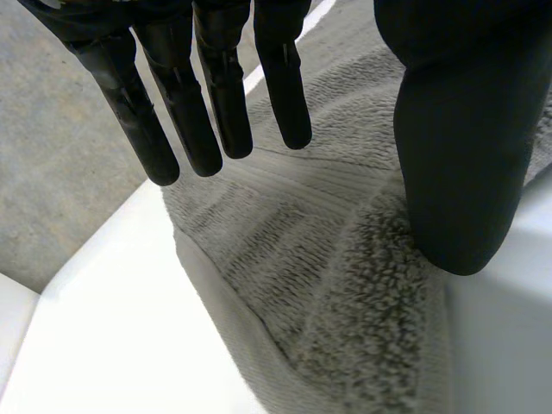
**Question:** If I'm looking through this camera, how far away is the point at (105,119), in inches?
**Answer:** 21.2 in.

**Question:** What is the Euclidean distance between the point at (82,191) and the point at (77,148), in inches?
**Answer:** 2.7 in.

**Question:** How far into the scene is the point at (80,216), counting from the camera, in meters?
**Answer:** 0.549 m.

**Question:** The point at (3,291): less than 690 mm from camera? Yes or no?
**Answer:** Yes.

